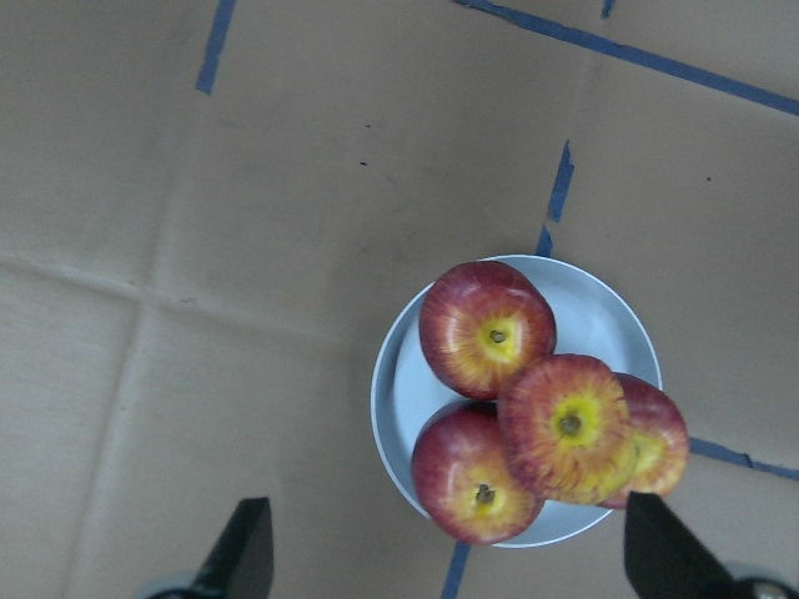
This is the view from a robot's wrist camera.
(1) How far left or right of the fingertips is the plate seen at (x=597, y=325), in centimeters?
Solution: right 11.3 cm
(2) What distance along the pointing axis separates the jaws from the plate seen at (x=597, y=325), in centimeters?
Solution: 21.6 cm
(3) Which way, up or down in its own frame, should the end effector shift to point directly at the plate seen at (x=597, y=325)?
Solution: up
